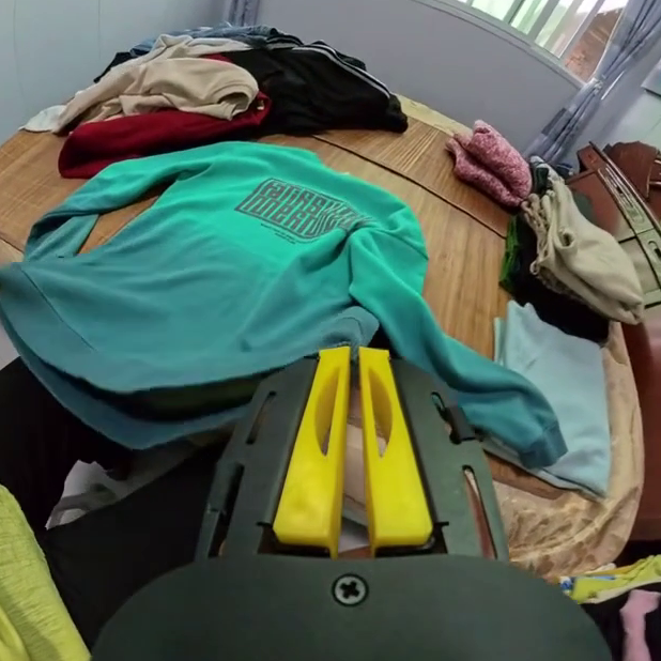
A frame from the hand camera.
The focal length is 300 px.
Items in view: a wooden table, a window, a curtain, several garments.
From this vantage point, how far off is the surface at (264, 350) in cm? Digits only. Answer: 54.0
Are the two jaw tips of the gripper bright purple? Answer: No, they are yellow.
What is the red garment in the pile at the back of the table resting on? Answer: The red garment is resting on the wooden table.
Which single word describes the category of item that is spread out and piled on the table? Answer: Clothing
Report the depth value at the pale blue folded cloth located at (558, 388). Use cm. Digits only. Answer: 61.3
